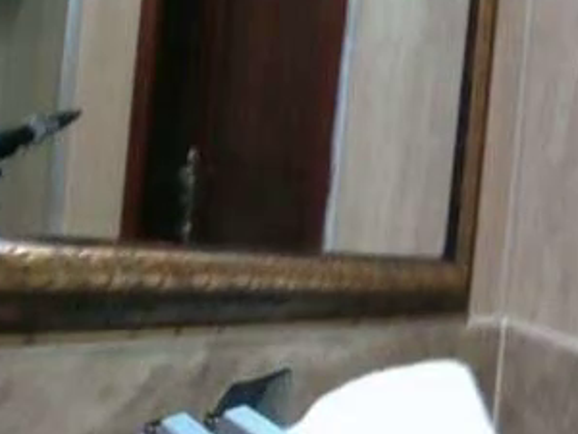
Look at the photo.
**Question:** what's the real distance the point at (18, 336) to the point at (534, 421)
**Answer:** 54.4cm

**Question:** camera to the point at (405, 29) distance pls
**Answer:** 94.5cm

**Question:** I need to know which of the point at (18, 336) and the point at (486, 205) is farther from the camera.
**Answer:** the point at (486, 205)

